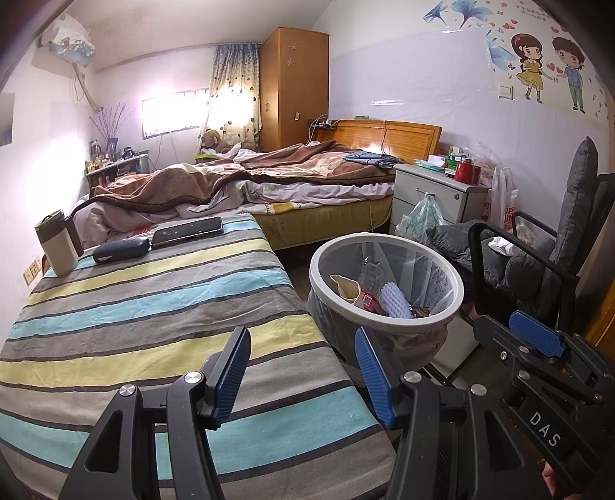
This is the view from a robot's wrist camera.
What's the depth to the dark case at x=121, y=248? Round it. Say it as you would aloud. thirty-six centimetres
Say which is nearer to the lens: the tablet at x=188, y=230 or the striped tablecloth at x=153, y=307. the striped tablecloth
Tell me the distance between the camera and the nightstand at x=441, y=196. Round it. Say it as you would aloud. seventy-nine centimetres
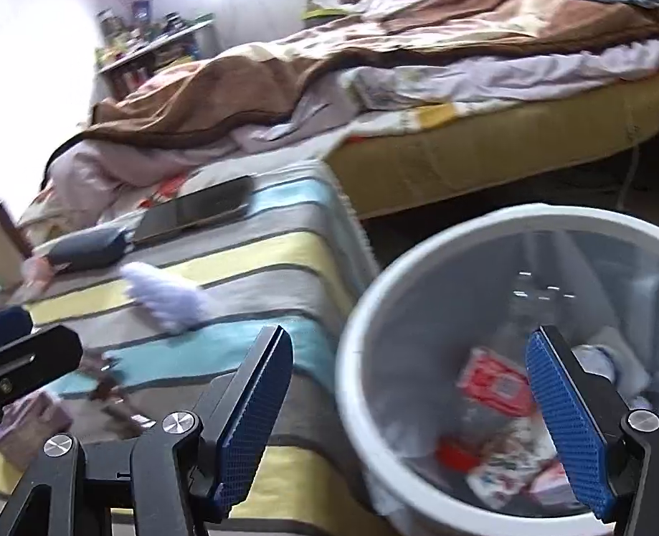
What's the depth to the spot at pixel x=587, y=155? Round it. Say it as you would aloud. seventy-nine centimetres
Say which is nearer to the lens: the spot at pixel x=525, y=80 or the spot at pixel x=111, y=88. the spot at pixel x=525, y=80
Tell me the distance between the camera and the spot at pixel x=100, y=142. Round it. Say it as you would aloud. eighty-seven centimetres
